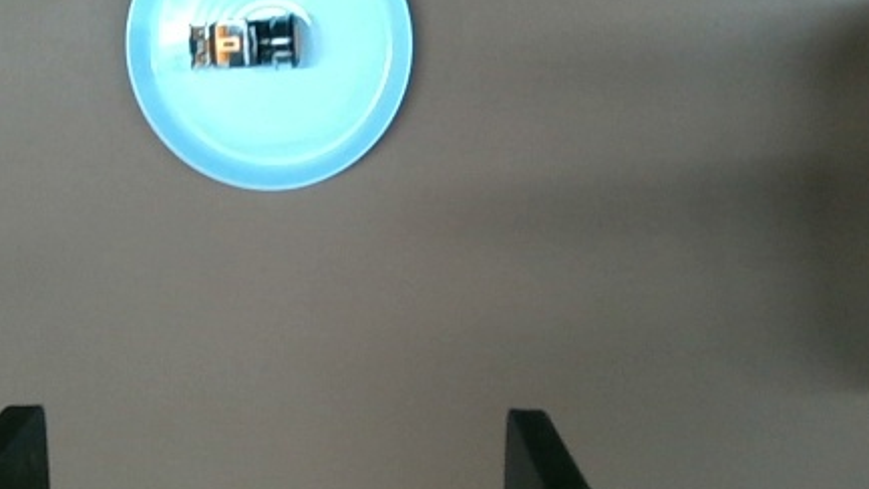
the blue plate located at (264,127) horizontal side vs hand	left
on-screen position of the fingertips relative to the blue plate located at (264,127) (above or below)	below
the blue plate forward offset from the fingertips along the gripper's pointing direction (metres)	0.361
